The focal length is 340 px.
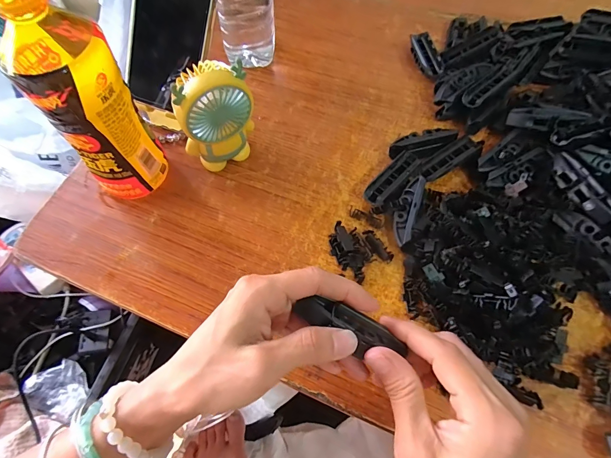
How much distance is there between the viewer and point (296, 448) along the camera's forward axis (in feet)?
1.605

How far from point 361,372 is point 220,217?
0.195 m

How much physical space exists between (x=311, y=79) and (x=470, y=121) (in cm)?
18.7

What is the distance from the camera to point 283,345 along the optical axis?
0.582ft

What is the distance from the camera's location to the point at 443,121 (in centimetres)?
39.4

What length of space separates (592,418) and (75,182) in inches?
19.38

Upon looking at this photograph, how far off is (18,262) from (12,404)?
0.247 meters

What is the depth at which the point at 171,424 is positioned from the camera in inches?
7.37

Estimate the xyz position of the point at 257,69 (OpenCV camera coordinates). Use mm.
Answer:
(-62, -203, 433)

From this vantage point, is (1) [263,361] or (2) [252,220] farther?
(2) [252,220]

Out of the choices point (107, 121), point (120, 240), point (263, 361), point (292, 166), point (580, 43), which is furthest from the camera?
point (580, 43)

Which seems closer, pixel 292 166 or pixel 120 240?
pixel 120 240

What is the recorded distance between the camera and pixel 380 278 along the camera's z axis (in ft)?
1.022

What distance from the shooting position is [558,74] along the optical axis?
1.342ft

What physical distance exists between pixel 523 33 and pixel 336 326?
1.474 ft

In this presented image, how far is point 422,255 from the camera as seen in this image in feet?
0.973

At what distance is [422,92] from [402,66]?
4.9cm

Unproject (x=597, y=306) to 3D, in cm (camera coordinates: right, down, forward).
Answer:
(24.0, 6.5, 30.5)

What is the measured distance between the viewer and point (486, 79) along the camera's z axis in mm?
382

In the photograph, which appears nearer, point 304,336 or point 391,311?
point 304,336

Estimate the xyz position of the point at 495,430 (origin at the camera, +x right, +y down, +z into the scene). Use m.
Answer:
(0.084, 0.091, 0.162)

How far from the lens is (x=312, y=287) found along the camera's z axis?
19.7 centimetres

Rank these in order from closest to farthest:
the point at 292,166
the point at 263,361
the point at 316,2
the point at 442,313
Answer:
the point at 263,361
the point at 442,313
the point at 292,166
the point at 316,2
